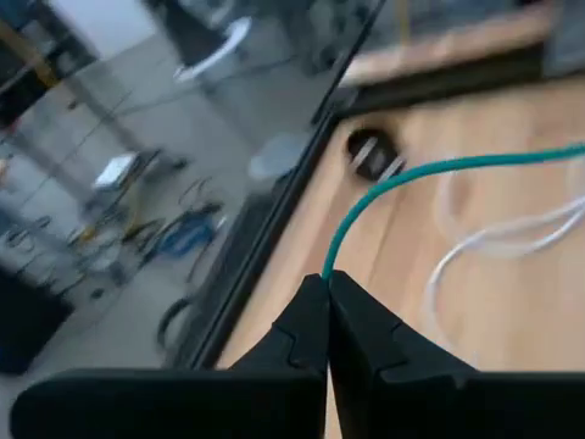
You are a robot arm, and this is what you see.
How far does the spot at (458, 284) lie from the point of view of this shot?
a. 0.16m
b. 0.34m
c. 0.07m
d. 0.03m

b

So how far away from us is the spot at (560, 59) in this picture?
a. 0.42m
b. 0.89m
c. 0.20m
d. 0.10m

a

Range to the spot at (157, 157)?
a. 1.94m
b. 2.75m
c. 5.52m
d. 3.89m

b

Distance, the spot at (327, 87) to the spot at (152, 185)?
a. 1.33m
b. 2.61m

a

